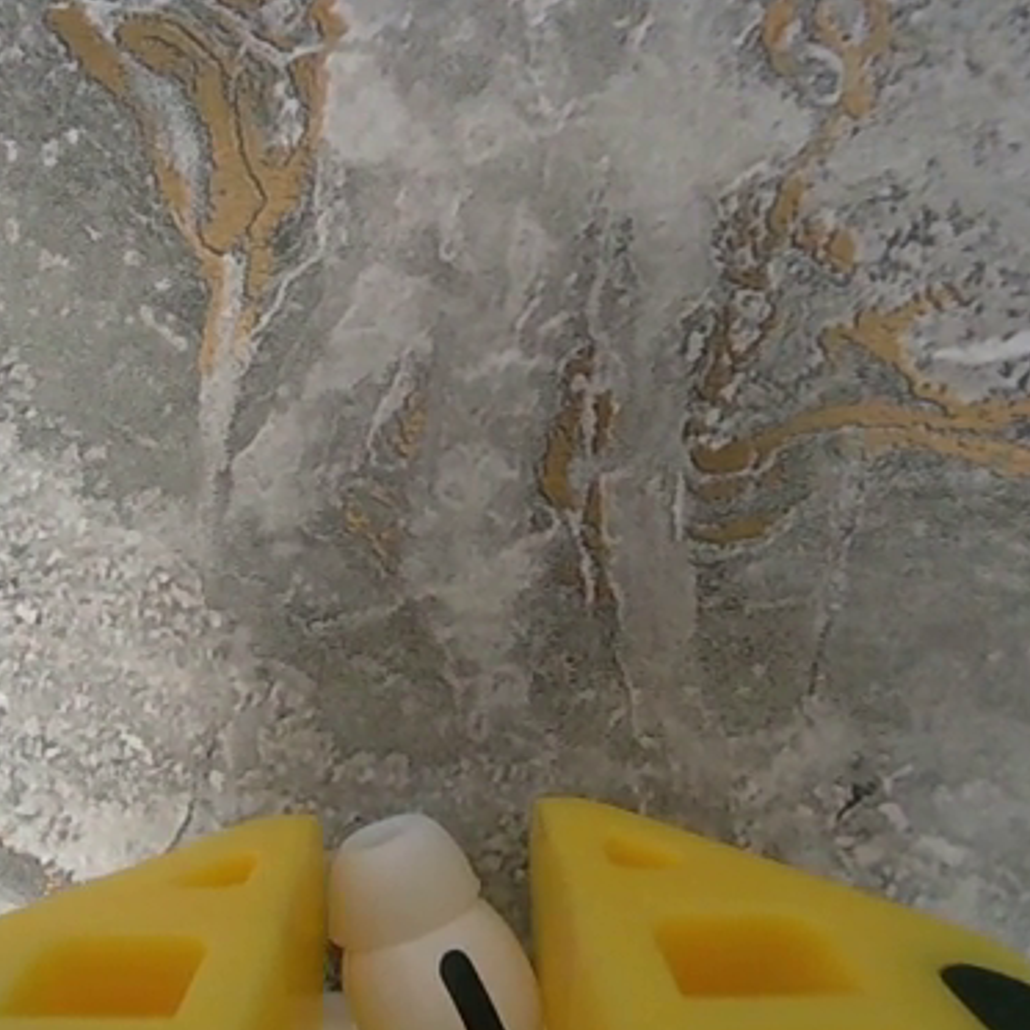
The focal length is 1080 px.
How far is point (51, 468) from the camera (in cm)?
10.0
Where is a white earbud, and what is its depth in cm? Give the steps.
Pixel: (440, 976)
Edge pixels: (348, 1005), (506, 926)
Apparent size = sqrt((506 - 348)^2 + (1005 - 926)^2) = 177 px
Actual size ≈ 1.4 cm
Distance = focal length * actual size / apparent size = 1080 * 1.4 / 177 = 8.5 cm
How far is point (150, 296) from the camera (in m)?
0.096
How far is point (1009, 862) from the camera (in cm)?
8.7
